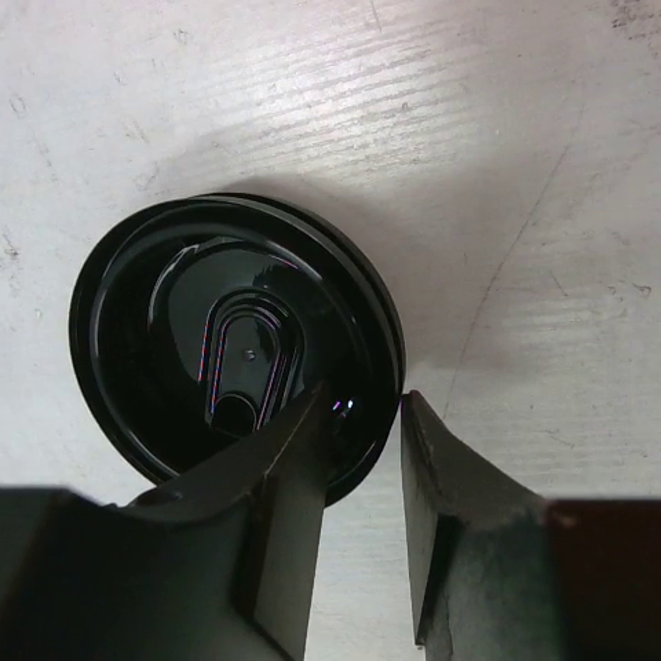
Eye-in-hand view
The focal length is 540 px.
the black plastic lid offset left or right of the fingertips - 4.3 centimetres to the left
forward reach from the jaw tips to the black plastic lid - 2.4 centimetres
